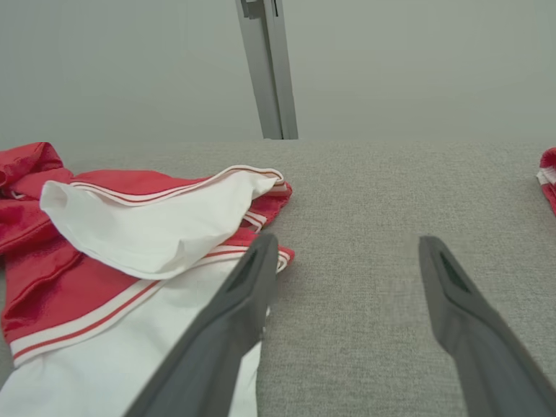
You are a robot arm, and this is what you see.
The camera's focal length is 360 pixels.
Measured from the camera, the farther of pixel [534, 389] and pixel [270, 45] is pixel [270, 45].
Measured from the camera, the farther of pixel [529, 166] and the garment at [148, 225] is pixel [529, 166].
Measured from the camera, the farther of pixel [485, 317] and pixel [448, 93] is pixel [448, 93].
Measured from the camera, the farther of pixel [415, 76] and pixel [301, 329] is pixel [415, 76].
